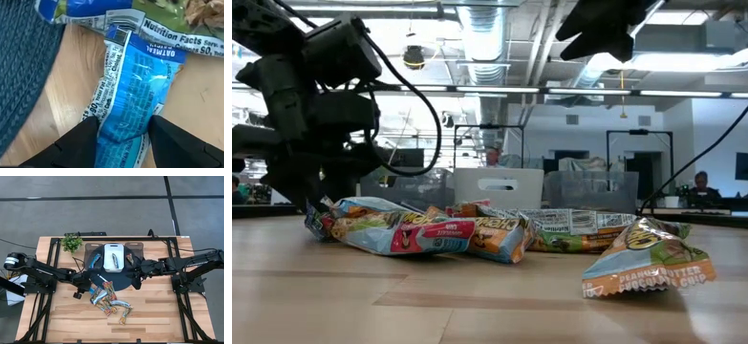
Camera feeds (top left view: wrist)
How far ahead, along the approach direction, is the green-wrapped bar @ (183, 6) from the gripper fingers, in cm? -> approx. 0.6 cm
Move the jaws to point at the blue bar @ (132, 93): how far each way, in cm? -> right 0.3 cm / up 1.9 cm
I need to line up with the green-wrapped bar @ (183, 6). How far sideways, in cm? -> right 2.5 cm
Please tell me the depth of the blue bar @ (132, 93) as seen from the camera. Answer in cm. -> approx. 10.1 cm
